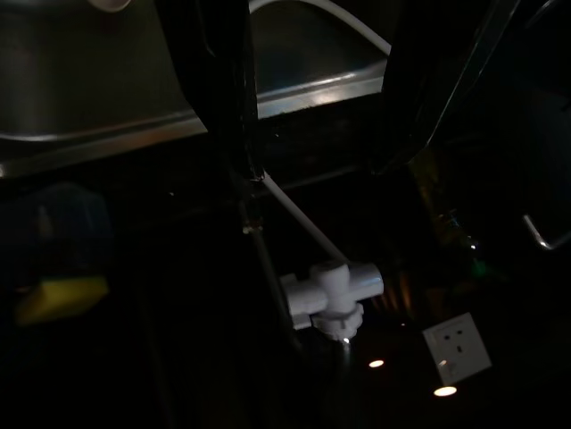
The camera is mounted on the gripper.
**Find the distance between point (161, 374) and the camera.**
462 mm

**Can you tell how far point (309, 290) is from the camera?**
287 mm

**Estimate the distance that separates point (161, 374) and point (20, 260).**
215 mm

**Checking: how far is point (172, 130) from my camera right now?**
417 mm

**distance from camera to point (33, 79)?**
377 mm

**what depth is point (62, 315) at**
437 mm

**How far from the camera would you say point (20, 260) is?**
395 mm

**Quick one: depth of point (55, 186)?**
415 mm

